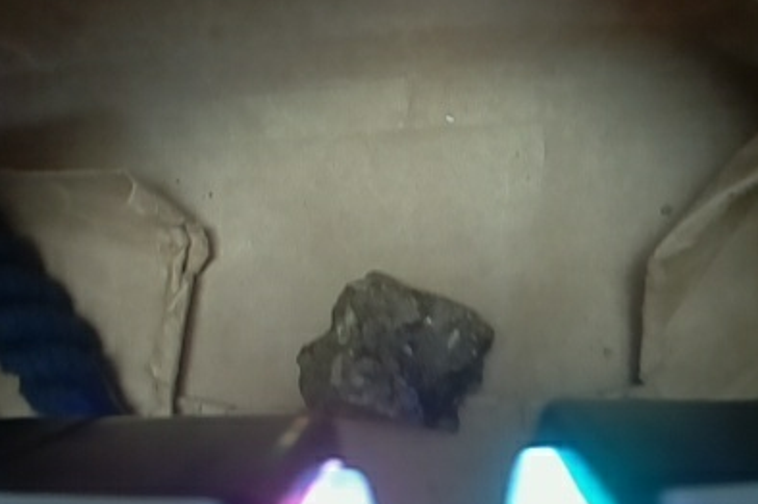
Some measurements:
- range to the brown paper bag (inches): 5.6
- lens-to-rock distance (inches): 5.5
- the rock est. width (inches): 1.5
